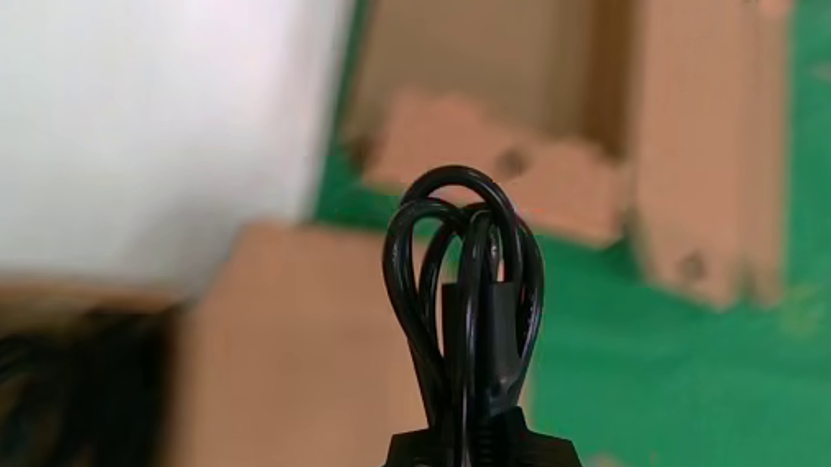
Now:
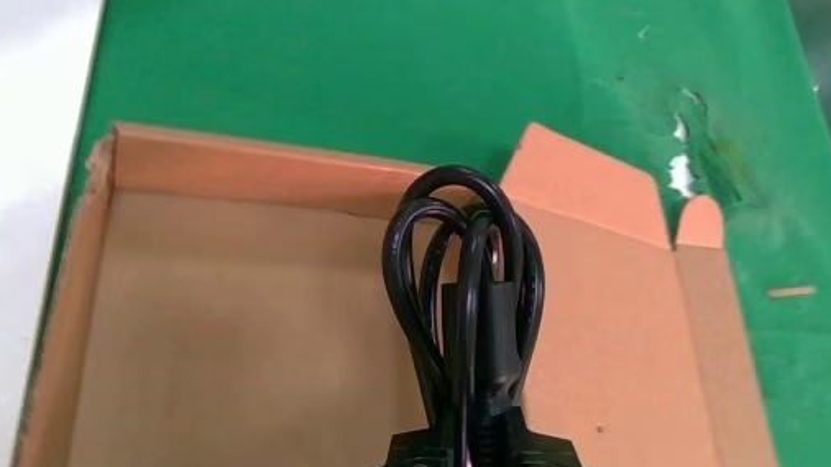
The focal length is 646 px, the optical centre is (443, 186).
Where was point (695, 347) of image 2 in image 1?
[751, 73]
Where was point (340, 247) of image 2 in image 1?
out of view
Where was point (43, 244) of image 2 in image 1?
out of view
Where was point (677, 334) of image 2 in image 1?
[742, 58]
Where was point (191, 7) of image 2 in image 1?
out of view
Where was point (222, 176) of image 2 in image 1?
out of view
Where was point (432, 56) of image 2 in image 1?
out of view
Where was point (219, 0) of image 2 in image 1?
out of view
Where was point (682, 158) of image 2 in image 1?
out of view
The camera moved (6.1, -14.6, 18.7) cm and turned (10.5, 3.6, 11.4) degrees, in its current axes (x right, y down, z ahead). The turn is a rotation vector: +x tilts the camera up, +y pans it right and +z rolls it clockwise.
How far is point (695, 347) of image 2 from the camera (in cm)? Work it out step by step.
Match in image 1: (751, 73)
Lens distortion: small
Corrected for the turn = (751, 73) rotated by (-10.5, -3.6, -11.4) degrees = (681, 141)
Disparity in y = 141 - 347 = -206 px
Pixels from centre = 141 - 186 = -45 px
Depth = (focal length · move down - pixels from centre · move ahead) / disparity = (646 · (-14.6) - (-45) · 18.7) / (-206) = (-9431.6 - (-841.5)) / (-206) = -8590.1 / (-206) = 41.7 cm
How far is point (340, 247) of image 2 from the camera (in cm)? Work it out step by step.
Match in image 1: out of view, so can't triangulate
Depth ≈ 33.5 cm
